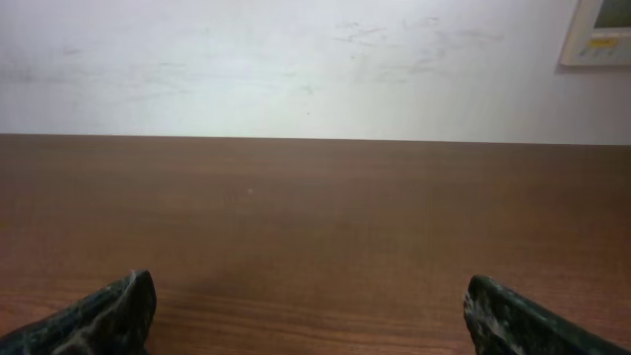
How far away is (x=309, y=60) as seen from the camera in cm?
56.3

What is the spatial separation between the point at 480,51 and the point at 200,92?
50.3 cm

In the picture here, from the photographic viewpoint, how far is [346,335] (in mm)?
269

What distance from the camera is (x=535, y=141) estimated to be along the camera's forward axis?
0.581 m

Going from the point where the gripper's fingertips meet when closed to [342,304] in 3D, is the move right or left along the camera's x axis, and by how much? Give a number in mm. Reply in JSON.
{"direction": "right", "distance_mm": 28}

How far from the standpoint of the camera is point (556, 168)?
507 millimetres

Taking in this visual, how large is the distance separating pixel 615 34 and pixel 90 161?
88.9 centimetres

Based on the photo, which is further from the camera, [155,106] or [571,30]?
[155,106]

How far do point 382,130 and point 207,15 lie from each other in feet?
1.218

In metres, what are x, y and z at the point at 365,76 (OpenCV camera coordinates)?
(0.092, -0.176, 0.564)

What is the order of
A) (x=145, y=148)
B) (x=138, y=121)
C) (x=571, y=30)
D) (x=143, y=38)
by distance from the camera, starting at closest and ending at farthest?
1. (x=571, y=30)
2. (x=143, y=38)
3. (x=145, y=148)
4. (x=138, y=121)

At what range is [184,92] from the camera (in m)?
0.621

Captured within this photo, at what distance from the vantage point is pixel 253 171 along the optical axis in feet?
1.733

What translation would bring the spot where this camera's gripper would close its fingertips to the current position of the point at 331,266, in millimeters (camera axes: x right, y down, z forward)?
(20, 61, 244)

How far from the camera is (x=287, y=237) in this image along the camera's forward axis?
38.1 centimetres

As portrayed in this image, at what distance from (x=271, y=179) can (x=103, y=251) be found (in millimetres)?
237

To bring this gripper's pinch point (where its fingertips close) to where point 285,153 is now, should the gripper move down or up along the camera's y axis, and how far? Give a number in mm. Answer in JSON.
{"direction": "up", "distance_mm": 76}

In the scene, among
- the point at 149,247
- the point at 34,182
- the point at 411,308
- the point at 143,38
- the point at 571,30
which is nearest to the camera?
the point at 411,308

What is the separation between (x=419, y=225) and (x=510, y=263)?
102mm

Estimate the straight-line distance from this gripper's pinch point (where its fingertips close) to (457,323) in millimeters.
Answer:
239

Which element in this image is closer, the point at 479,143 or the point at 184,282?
the point at 184,282

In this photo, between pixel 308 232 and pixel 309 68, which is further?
pixel 309 68

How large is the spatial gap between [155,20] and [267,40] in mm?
205

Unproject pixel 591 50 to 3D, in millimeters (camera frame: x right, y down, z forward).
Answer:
(432, -195, 493)

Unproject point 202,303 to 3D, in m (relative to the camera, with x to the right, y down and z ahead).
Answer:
(-0.105, 0.120, 0.302)

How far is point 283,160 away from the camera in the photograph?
1.827 feet

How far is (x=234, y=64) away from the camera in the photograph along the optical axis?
0.583 metres
